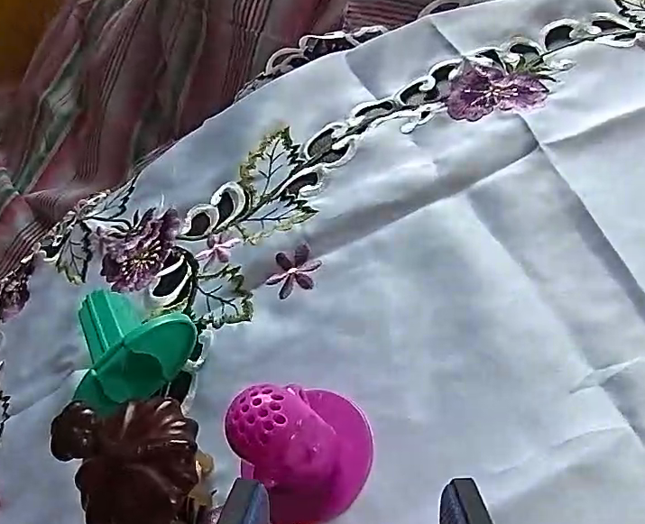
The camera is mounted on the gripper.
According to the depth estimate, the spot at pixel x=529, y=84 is 28.7 centimeters from the camera.
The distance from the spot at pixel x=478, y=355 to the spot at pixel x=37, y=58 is 67.9 centimeters.
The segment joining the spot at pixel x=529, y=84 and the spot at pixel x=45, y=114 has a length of 54.6 centimeters.
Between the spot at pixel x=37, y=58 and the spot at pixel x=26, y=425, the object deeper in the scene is the spot at pixel x=37, y=58.
